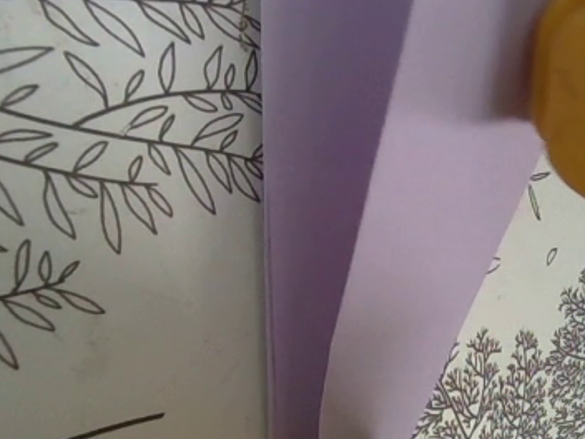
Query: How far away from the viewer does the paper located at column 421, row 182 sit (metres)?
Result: 0.081 m.
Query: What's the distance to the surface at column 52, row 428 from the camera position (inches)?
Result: 2.8 in.
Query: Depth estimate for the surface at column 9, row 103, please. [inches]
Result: 2.5 in.
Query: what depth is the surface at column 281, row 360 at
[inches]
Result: 3.3 in.
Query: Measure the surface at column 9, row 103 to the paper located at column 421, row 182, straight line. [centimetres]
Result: 4.7 cm.
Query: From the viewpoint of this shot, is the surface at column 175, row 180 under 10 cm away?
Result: Yes.
